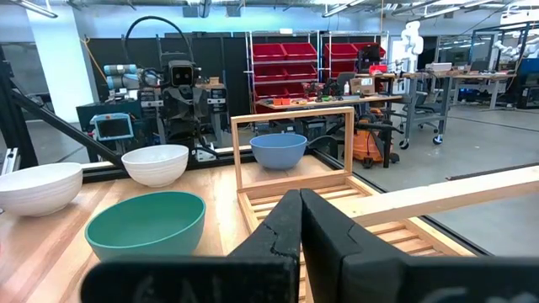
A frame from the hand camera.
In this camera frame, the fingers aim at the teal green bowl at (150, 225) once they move down.
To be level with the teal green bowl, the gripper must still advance 0.261 m.
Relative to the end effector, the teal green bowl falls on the left.
